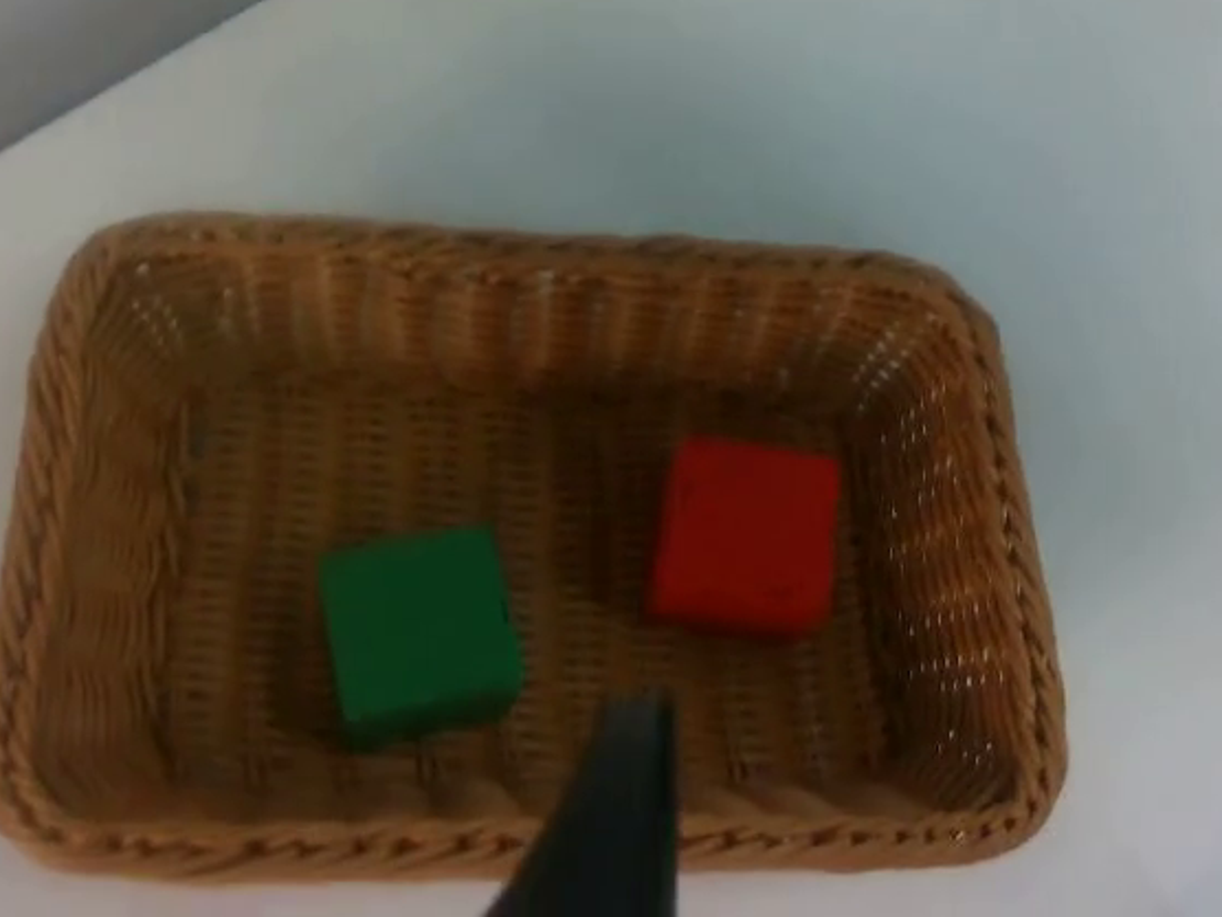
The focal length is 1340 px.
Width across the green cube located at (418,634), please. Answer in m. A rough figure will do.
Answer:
0.05 m.
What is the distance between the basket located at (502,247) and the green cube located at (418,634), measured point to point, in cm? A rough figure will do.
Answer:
13 cm.
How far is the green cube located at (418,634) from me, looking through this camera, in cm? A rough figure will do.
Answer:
37 cm.
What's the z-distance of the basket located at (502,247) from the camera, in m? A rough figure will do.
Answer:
0.42 m.
